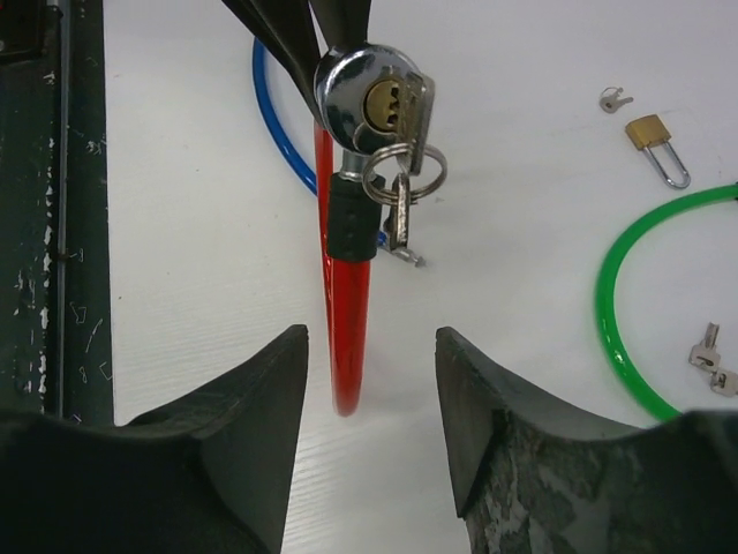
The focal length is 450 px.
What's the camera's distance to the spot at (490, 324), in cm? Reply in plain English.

The camera is separated from the spot at (490, 324) by 33.6 centimetres.

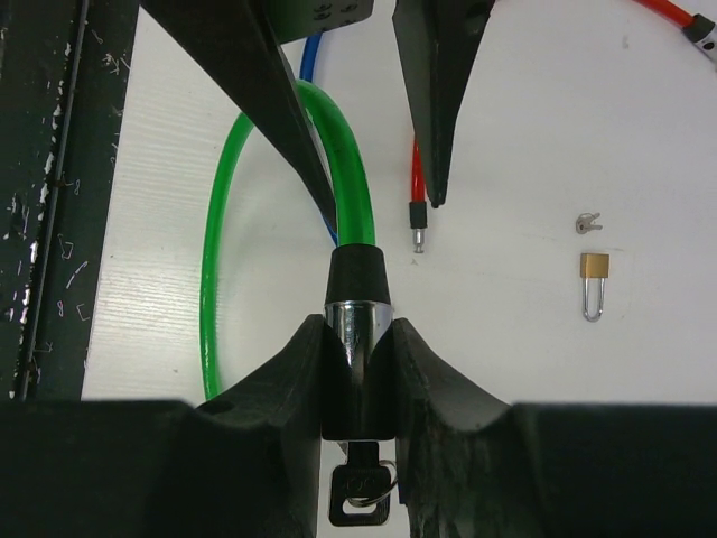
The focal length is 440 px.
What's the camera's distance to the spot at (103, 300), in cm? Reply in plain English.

The camera is separated from the spot at (103, 300) by 35.0 centimetres.

